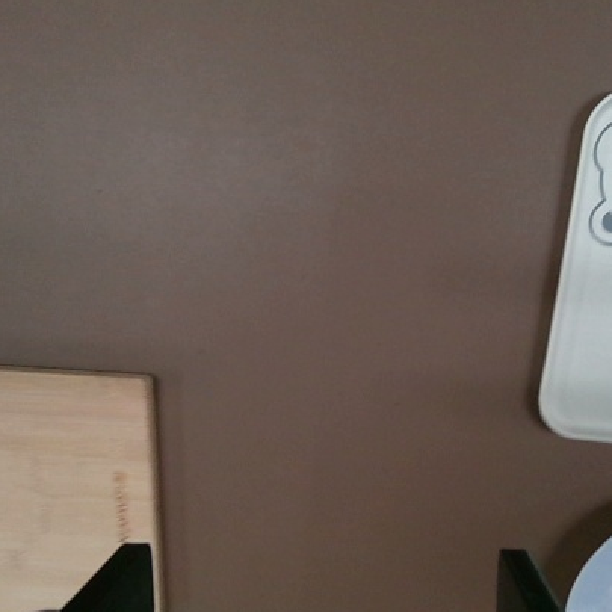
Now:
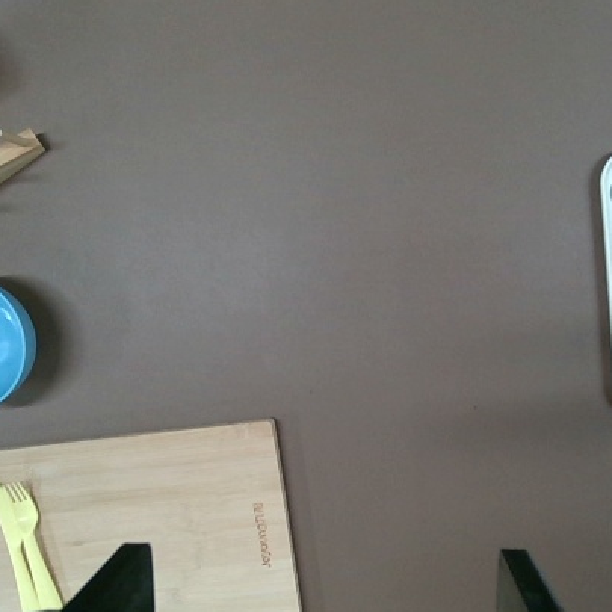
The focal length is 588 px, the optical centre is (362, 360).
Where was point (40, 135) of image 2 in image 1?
out of view
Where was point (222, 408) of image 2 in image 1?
[91, 353]
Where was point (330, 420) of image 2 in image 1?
[219, 390]
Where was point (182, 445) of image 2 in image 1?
[34, 390]
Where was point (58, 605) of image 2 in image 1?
out of view
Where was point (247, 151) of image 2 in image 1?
[152, 25]
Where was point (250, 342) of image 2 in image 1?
[132, 278]
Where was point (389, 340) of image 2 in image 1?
[304, 305]
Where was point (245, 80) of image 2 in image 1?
out of view
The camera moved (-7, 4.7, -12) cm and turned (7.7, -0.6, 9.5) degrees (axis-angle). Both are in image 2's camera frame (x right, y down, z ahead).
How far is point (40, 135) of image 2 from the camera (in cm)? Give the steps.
Same point in image 1: out of view, so can't triangulate
Depth by eye ≈ 57.8 cm
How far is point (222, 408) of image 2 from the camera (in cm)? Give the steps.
Same point in image 1: (91, 353)
Lens distortion: small
With the camera's turn undone = (91, 353) rotated by (-7.7, 0.6, -9.5) degrees = (104, 477)
Shift in x = 104 − 222 = -118 px
Pixels from centre = 104 − 362 = -258 px
Depth = (focal length × move right − pixels from centre × move ahead) ÷ shift = (588 × (-7) − (-258) × (-12)) ÷ (-118) = (-4116 − 3096) ÷ (-118) = -7212 ÷ (-118) = 61.1 cm
